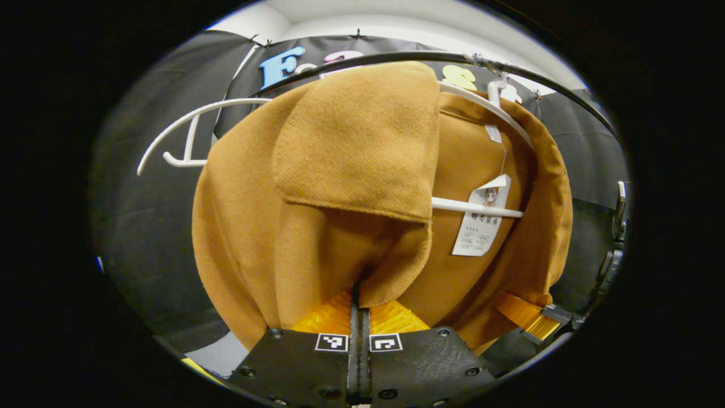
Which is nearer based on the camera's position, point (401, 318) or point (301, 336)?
point (301, 336)

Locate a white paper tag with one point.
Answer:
(481, 221)

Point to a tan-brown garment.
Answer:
(317, 187)

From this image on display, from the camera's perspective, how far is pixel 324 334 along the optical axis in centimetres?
6.3

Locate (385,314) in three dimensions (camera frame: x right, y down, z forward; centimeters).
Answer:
(1.3, 7.1, 8.9)

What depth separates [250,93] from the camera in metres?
0.551

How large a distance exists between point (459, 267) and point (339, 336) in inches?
4.08

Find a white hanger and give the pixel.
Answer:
(191, 136)

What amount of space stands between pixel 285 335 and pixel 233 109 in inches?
36.95

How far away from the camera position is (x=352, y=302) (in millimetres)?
102

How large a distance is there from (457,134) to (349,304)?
0.143 meters

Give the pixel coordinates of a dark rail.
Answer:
(396, 56)

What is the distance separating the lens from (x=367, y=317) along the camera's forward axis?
0.281ft

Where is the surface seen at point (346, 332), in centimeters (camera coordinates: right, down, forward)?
(-0.8, 7.3, 7.2)

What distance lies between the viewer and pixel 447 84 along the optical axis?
79 millimetres

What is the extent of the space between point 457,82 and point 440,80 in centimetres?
7.5

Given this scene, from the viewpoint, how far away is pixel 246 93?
544 mm

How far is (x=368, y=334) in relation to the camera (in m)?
0.068

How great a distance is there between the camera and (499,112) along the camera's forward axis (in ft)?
0.277
